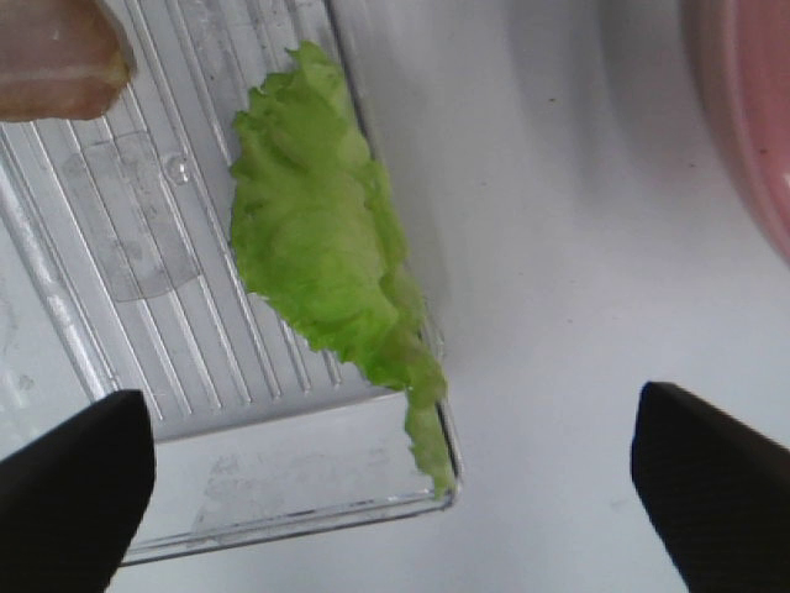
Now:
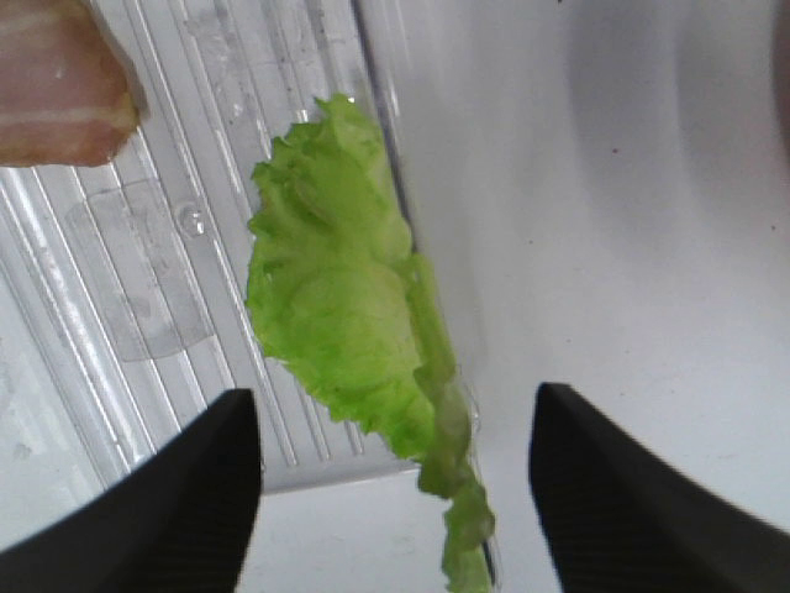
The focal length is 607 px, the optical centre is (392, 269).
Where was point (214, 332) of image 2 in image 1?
[201, 272]
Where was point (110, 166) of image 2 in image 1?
[103, 119]
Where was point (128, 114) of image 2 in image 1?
[120, 71]
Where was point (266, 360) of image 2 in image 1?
[249, 296]
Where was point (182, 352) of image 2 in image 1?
[171, 292]
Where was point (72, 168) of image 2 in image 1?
[68, 122]
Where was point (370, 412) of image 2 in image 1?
[346, 341]
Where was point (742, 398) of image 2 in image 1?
[669, 320]
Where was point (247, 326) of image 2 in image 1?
[231, 265]
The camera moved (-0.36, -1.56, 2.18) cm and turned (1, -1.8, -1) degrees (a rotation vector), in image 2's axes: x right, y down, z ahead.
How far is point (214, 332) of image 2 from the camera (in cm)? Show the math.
Same point in image 1: (201, 272)
Lens distortion: small
With the camera's turn undone = (201, 272) rotated by (-1, 1.8, 1) degrees = (222, 279)
Disparity in y = 279 − 332 = -53 px
Pixels from centre = 279 − 269 = 10 px
Depth = (focal length × move down − pixels from centre × move ahead) ÷ disparity = (607 × (-1.56) − 10 × 2.18) ÷ (-53) = (-946.92 − 21.8) ÷ (-53) = -968.72 ÷ (-53) = 18.3 cm
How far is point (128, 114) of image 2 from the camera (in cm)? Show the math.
Same point in image 1: (120, 71)
Lens distortion: small
With the camera's turn undone = (120, 71) rotated by (-1, 1.8, 1) degrees = (147, 81)
Disparity in y = 81 − 114 = -33 px
Pixels from centre = 81 − 269 = -188 px
Depth = (focal length × move down − pixels from centre × move ahead) ÷ disparity = (607 × (-1.56) − (-188) × 2.18) ÷ (-33) = (-946.92 − (-409.84)) ÷ (-33) = -537.08 ÷ (-33) = 16.3 cm
